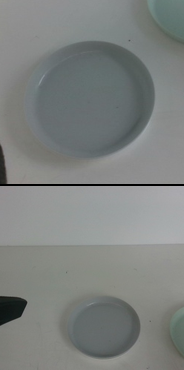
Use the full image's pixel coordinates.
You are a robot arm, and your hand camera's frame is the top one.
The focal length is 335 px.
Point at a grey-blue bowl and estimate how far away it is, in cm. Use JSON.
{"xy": [90, 98], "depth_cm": 49.9}
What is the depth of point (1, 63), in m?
0.557
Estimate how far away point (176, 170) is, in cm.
43.0
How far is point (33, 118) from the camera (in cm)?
47.2
